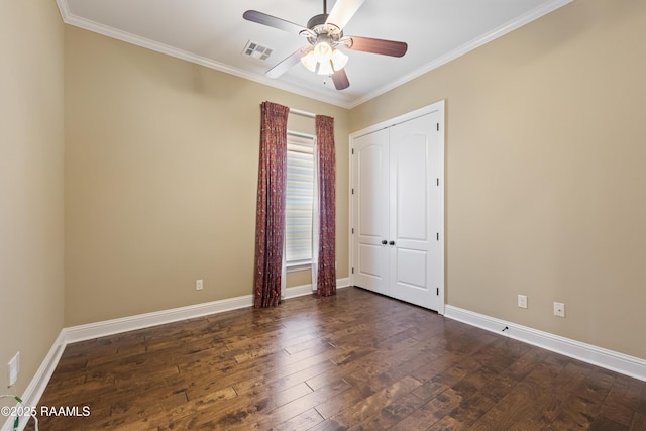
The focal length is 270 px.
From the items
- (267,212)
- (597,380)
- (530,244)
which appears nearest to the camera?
(597,380)

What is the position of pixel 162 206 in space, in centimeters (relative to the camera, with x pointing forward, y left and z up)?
(297, 179, 10)

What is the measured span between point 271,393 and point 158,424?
25.5 inches

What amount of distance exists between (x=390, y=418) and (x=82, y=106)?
12.1 ft

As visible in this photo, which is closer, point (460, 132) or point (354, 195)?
point (460, 132)

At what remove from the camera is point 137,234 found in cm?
283

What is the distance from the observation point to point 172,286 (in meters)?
3.03

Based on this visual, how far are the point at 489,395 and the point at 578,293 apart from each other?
1.25 metres

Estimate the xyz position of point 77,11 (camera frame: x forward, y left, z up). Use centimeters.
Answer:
(246, 227, 188)

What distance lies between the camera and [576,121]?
2.24 metres

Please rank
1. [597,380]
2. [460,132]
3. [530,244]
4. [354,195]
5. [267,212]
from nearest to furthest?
[597,380], [530,244], [460,132], [267,212], [354,195]

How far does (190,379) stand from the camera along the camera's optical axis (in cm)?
196

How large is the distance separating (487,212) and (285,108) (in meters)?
2.86

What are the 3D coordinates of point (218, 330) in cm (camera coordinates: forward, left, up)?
(280, 110, -121)

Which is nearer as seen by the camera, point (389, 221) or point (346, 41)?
point (346, 41)

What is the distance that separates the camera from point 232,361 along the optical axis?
7.18 feet

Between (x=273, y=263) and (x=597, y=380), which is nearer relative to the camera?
(x=597, y=380)

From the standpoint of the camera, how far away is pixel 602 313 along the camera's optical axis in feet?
6.97

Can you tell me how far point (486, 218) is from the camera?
2834mm

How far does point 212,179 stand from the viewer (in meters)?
3.29

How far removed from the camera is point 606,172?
2.10 m

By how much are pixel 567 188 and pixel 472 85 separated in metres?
1.43

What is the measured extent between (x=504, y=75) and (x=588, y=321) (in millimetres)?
2366
